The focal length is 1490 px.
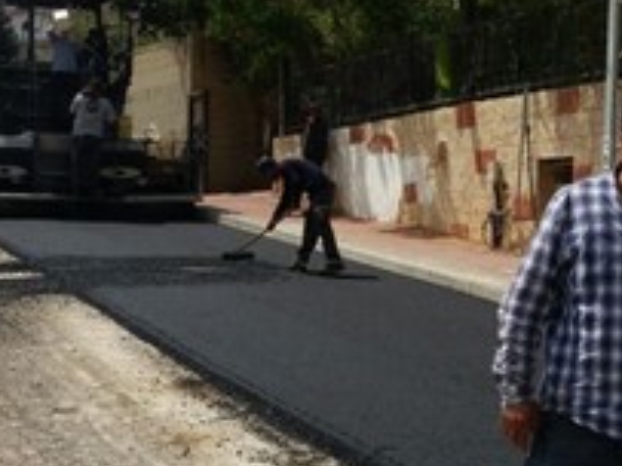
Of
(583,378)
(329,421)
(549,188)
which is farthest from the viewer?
(549,188)

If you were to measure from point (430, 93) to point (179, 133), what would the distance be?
9325 mm

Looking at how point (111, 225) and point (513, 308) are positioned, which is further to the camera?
point (111, 225)

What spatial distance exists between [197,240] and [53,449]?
10.2m

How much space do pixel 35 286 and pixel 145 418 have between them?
5.05 metres

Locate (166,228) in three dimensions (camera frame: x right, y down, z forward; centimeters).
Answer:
(-179, -6, 1887)

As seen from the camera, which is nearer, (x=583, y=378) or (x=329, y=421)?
(x=583, y=378)

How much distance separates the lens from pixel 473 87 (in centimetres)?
2031

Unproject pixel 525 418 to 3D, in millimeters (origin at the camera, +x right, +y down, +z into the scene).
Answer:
(540, 467, 3714)

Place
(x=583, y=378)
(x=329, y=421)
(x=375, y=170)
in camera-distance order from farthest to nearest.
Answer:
(x=375, y=170), (x=329, y=421), (x=583, y=378)

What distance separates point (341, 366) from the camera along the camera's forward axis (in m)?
9.05

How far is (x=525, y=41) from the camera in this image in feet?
61.3

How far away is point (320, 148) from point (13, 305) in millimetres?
7304

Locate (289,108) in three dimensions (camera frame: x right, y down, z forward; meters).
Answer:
(-0.39, -2.38, 28.75)

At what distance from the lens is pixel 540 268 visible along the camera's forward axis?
12.3 ft

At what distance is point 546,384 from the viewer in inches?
147

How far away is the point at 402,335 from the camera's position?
10420mm

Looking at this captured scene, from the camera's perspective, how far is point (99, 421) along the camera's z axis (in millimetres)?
7674

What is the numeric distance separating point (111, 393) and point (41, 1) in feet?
41.0

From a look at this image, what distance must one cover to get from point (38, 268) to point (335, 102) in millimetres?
12746

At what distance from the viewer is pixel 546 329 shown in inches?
151

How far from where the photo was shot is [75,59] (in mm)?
20397
